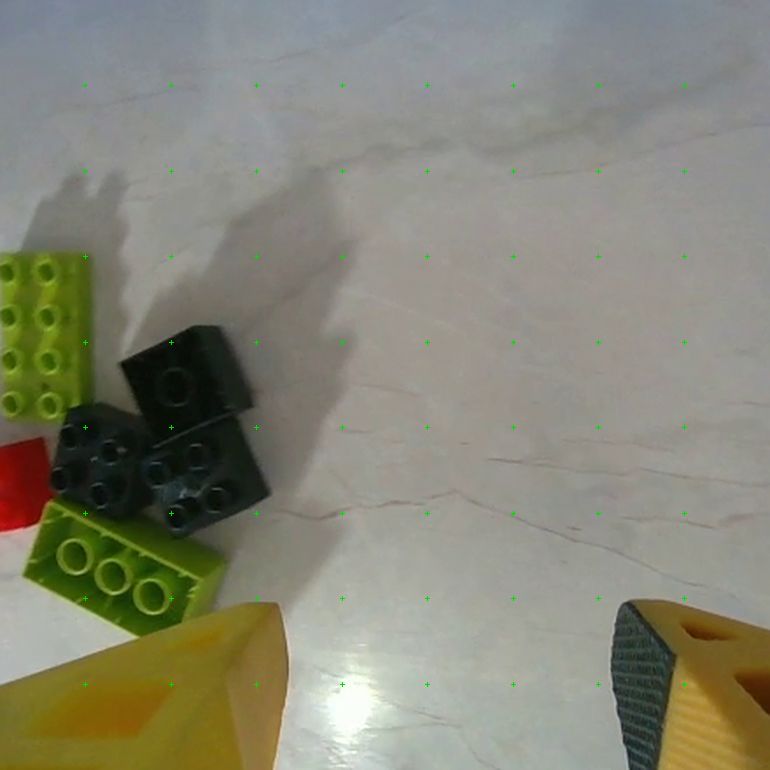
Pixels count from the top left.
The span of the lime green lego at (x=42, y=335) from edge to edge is 0.034 meters.
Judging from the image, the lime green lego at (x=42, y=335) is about 0.061 meters long.
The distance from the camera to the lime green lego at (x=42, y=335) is 0.251 meters.
